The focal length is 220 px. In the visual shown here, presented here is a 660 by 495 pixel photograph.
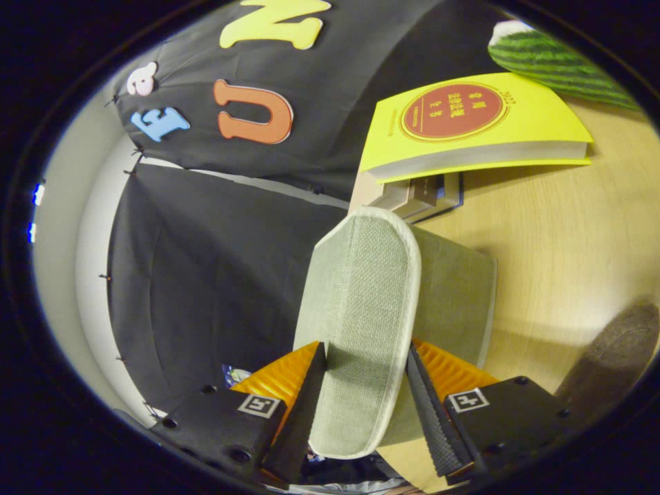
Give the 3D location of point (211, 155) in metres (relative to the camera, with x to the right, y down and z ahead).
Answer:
(-0.588, -0.501, 0.859)

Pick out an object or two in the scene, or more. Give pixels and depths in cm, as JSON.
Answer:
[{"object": "yellow book", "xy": [477, 126], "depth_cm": 15.3}, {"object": "pale green shoe", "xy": [360, 302], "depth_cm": 12.3}]

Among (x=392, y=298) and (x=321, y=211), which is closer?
(x=392, y=298)

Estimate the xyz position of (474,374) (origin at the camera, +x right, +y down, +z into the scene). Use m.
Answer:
(0.064, 0.068, 0.069)

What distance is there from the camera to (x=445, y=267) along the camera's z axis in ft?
0.49

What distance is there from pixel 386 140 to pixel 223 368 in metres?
1.30

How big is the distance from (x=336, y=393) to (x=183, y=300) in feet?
3.76

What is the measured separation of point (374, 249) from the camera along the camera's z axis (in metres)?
0.13

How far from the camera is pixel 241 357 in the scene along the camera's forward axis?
96.9cm

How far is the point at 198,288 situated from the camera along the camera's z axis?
974 millimetres

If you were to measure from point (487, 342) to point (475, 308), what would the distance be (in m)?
0.06

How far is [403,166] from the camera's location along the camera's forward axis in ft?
0.76

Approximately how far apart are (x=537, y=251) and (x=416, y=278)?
159 millimetres

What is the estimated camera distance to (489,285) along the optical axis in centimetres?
17.8

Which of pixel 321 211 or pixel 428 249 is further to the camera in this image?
pixel 321 211

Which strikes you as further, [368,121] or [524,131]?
[368,121]

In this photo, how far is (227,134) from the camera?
686mm

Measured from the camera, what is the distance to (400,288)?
0.12 meters
